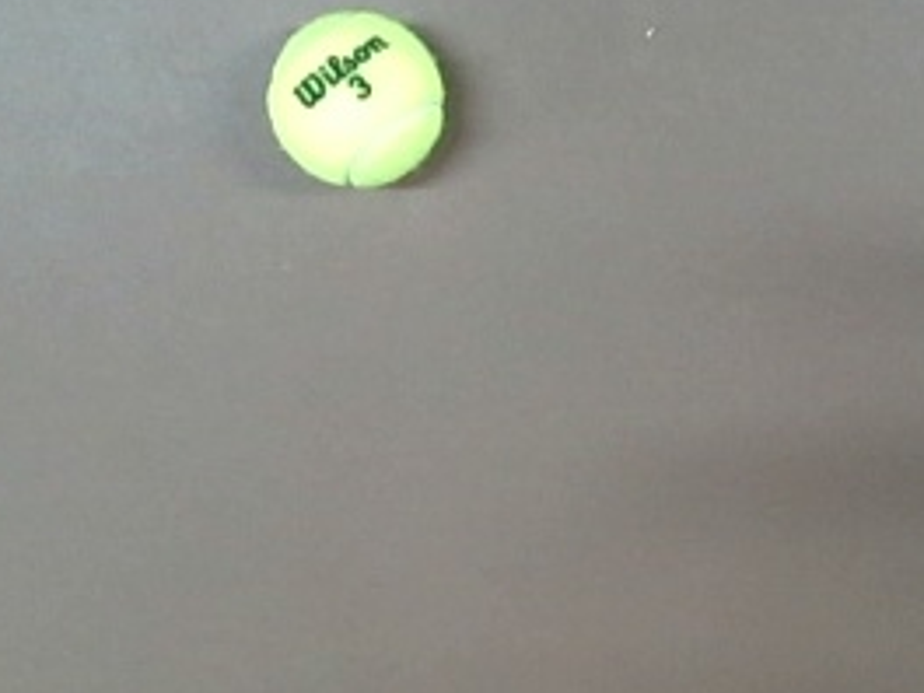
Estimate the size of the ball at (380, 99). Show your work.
True size ≈ 6.8 cm
Endpoints: (267, 99), (446, 99)
Apparent size = 446 - 267 = 179 px
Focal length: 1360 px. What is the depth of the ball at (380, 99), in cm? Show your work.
Distance = focal length × true size / apparent size = 1360 × 6.8 / 179 = 51.7 cm
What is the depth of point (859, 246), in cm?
58.8
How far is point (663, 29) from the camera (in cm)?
57.0
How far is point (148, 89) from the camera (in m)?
0.57
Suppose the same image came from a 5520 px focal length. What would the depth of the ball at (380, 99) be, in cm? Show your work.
Distance = focal length × true size / apparent size = 5520 × 6.8 / 179 = 209.7 cm
